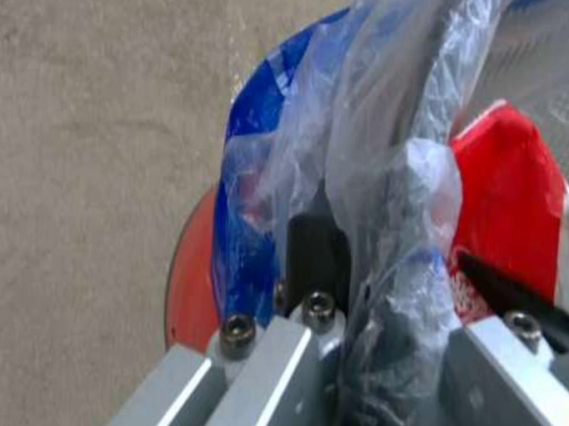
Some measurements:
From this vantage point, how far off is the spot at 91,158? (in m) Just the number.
0.457
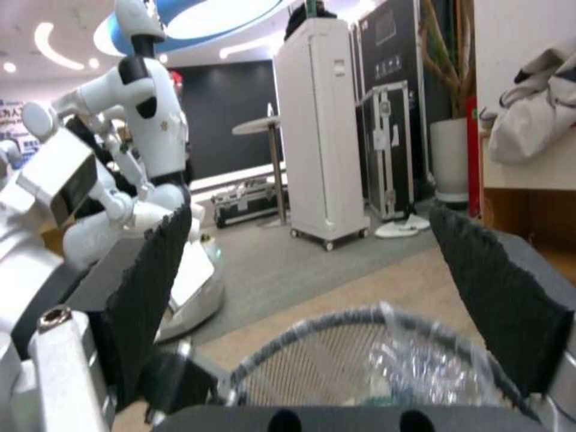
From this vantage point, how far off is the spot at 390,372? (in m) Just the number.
0.204
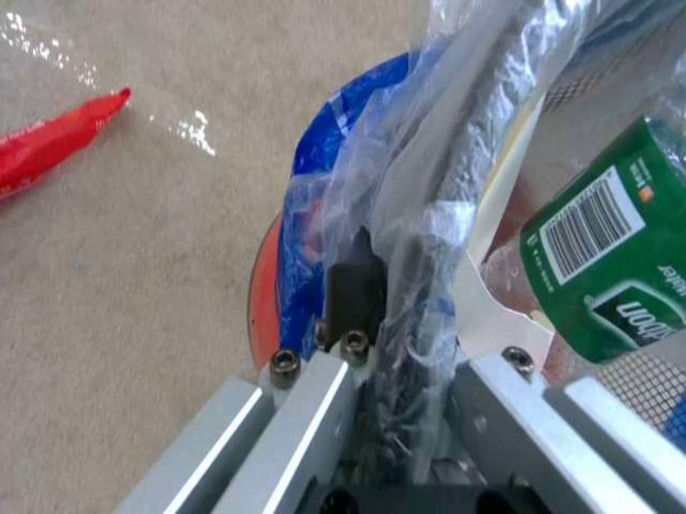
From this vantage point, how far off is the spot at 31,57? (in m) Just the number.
0.418
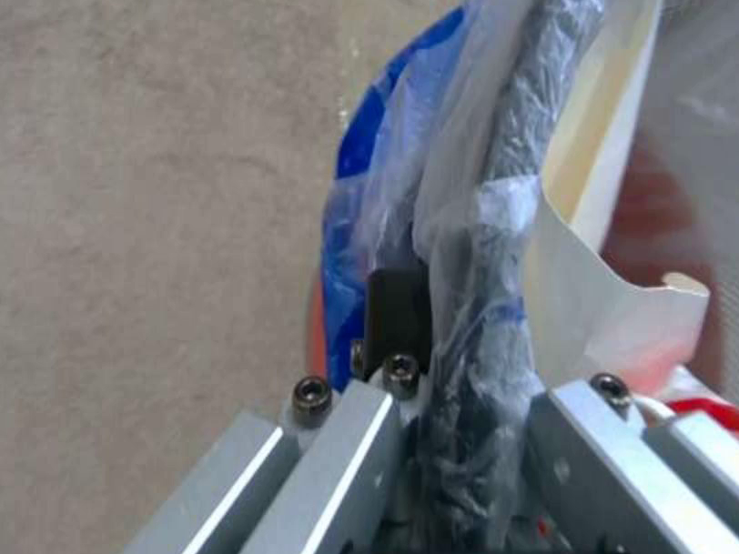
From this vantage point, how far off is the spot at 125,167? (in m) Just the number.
0.421
